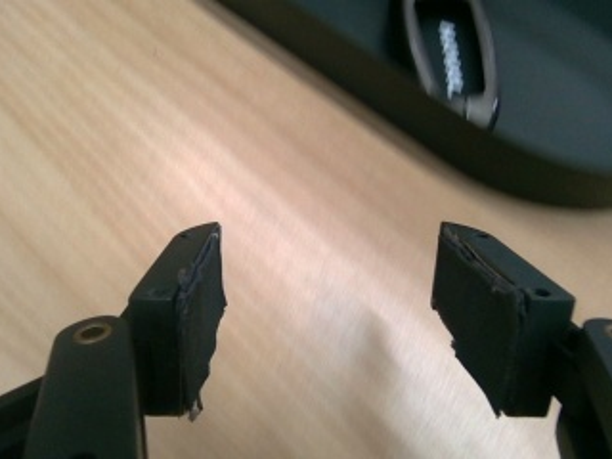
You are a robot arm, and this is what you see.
Can you tell how far the fob at [461, 60] is from the camera?
Answer: I'd estimate 7.0 inches.
Along the viewing direction, how far away is the point at [400, 37]?
Answer: Somewhere near 7.1 inches.
Where along the depth axis is the point at [257, 402], counting from the camera?
Answer: 5.2 inches from the camera.
How far from the fob at [461, 60] is the point at [203, 303]?
Answer: About 6.1 inches apart.
Taking the point at [125, 243] as the closer one, how much farther is the point at [228, 115]?
Answer: Depth difference is 1.0 inches.
Judging from the image, how far is the point at [400, 37] from the point at [257, 402]?
Answer: Estimated: 6.2 inches.
Does the gap between the lens and the point at [425, 161] exceed 4.7 inches? (yes/no)
Answer: yes
